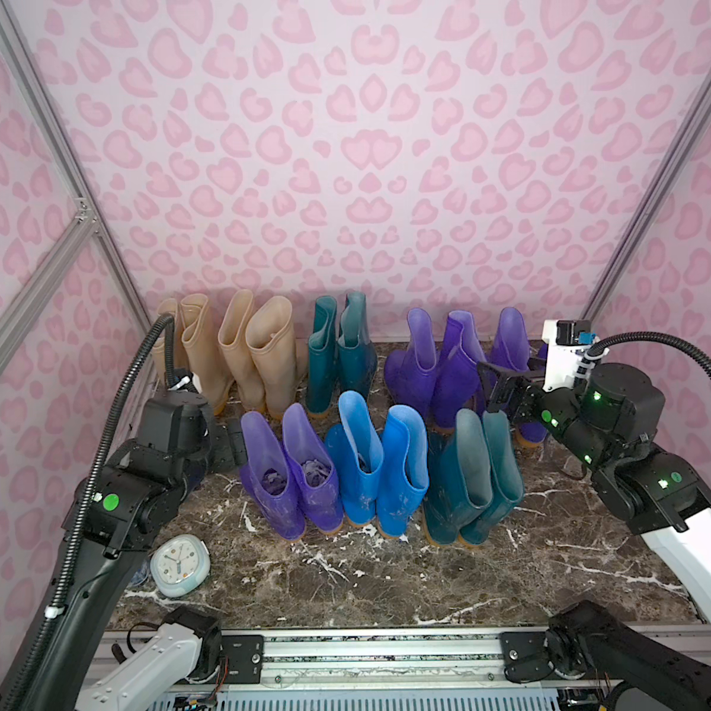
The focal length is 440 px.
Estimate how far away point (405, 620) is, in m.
0.793
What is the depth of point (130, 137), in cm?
86.6
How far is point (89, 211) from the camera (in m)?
0.934
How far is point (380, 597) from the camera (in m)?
0.817
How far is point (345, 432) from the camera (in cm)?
73.6
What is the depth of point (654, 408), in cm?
44.1
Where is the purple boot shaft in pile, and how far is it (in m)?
(462, 354), 0.841 m
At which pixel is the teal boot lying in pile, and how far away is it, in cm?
(358, 359), 87.3 cm
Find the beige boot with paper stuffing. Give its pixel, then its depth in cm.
(269, 329), 94.2 cm
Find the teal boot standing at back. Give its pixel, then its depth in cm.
(321, 369), 90.8 cm
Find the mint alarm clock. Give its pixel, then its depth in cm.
(179, 565), 83.0 cm
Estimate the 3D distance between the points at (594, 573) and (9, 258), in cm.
119.6
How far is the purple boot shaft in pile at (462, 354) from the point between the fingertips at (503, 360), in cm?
18.0
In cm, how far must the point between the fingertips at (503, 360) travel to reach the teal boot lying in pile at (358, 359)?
29.8
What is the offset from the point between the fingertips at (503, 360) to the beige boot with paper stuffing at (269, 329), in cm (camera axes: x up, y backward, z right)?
7.8, -27.9, -39.6
